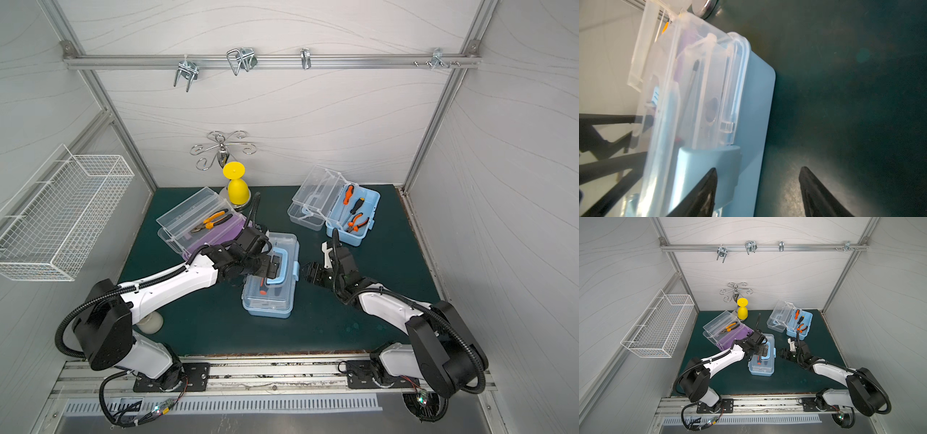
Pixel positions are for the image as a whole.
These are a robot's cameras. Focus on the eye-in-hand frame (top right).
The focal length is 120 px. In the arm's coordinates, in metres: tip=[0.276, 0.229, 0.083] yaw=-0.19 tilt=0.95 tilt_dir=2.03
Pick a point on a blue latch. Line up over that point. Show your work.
Blue latch: pixel (708, 161)
Where the gripper would land: (793, 163)
Gap right in the image ≈ -0.026 m
Gap up in the image ≈ 0.010 m
Image right, in the arm's axes = (cos(yaw), sin(yaw)) = (cos(-0.19), sin(-0.19)) = (0.982, -0.189)
Image up, in the arm's axes = (-sin(yaw), cos(yaw)) = (0.189, 0.982)
Move = gap right · image right + gap up · image up = -0.026 · (0.982, -0.189) + 0.010 · (0.189, 0.982) = (-0.024, 0.015) m
Goal = tip + move = (0.276, 0.229) + (-0.024, 0.015) = (0.252, 0.244) m
Distance to move = √((-0.024)² + 0.015²) = 0.028 m
Already lined up (within 0.02 m)? 0.028 ≥ 0.02, so no
